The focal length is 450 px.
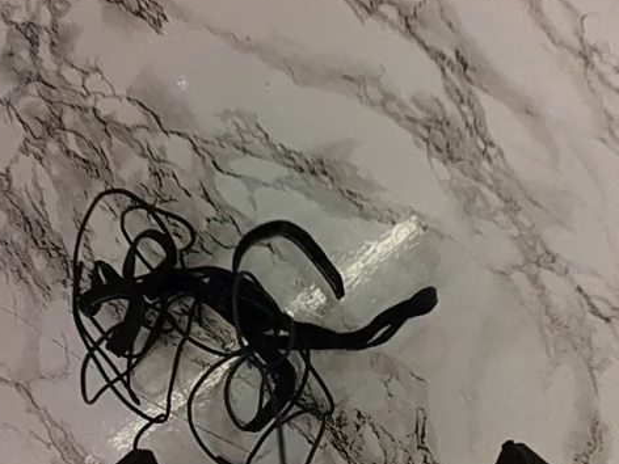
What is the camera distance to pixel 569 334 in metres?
0.207

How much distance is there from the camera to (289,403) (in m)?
0.202

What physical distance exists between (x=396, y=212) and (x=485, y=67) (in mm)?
107

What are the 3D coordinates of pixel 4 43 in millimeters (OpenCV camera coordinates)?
(-213, -133, 249)

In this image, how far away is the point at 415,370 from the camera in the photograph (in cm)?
20.5

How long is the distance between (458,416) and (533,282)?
7.8 cm

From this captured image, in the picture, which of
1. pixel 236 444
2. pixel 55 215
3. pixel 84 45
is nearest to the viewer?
pixel 236 444

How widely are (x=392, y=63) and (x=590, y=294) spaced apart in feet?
0.552

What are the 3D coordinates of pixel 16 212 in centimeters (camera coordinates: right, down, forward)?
(-16.8, -1.2, 22.3)

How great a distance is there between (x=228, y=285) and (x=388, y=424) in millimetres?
101

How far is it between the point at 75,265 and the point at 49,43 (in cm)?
15.2

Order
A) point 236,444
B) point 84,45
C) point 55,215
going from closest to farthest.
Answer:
point 236,444 → point 55,215 → point 84,45

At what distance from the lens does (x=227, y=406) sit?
20.2 centimetres

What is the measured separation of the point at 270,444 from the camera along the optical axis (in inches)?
7.80

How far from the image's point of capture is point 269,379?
20.4 cm

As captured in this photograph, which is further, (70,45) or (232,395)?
(70,45)

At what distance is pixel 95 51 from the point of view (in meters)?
0.244

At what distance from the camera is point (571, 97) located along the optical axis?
0.774 ft

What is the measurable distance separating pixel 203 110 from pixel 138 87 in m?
0.045

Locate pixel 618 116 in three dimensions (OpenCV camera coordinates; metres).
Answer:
(0.194, -0.076, 0.234)

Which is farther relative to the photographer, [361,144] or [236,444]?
[361,144]

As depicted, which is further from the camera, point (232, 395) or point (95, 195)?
point (95, 195)

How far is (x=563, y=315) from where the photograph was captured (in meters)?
0.209
